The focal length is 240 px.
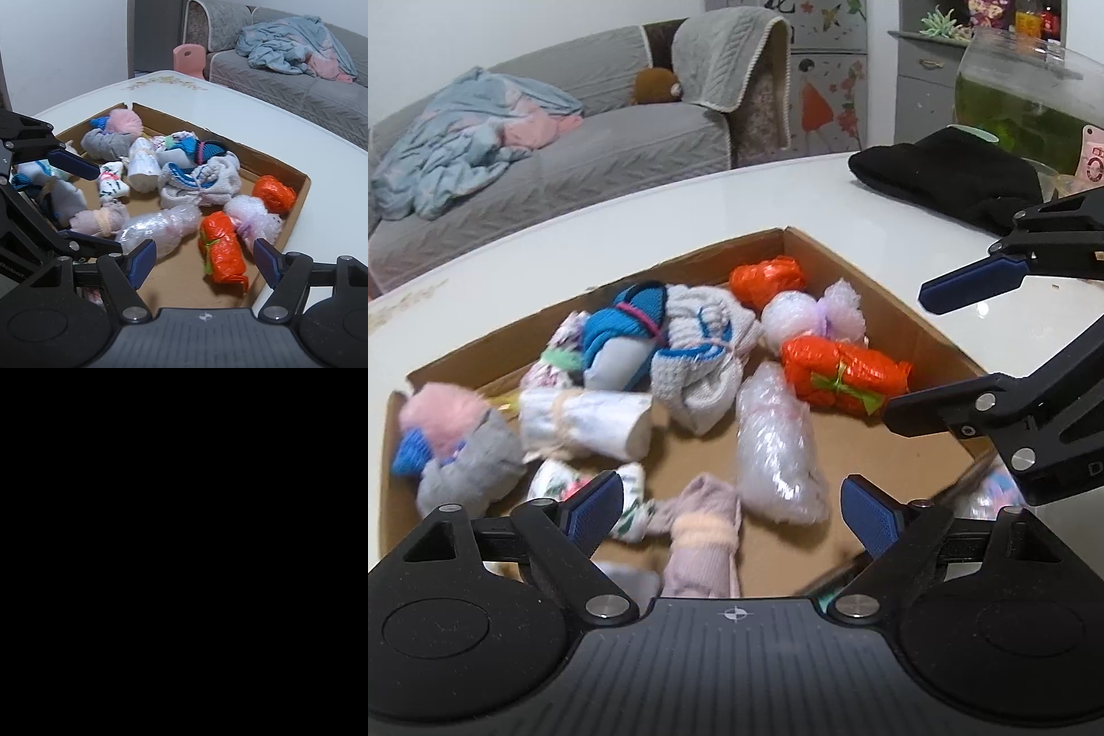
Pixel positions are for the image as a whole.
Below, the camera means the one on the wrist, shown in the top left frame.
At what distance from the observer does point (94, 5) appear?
1046 millimetres

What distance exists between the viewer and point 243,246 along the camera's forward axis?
237 millimetres

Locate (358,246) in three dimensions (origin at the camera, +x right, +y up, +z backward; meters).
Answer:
(0.221, -0.081, -0.235)

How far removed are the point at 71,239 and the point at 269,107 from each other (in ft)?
1.712

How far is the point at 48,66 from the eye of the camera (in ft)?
3.485

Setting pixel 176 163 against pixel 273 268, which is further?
pixel 176 163

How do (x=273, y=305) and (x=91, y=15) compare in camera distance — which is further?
(x=91, y=15)

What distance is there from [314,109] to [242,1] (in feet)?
4.105

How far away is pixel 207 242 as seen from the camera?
0.217m

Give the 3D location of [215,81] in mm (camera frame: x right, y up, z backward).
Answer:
(177, 607, -1312)

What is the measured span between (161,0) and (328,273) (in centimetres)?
239.4

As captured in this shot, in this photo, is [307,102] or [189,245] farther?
[307,102]

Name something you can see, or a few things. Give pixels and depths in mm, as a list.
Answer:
- bubble-wrap roll (159, 226): 214 mm
- pink stool (189, 58): 1171 mm
- grey sofa (318, 92): 970 mm
- lilac sock roll (99, 218): 229 mm
- shallow cardboard tray (295, 209): 216 mm

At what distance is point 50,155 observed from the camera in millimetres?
185

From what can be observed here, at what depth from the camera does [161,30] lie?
1928 millimetres

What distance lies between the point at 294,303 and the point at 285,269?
0.119ft

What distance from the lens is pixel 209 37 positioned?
1212mm

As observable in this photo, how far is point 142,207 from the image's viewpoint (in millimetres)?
280
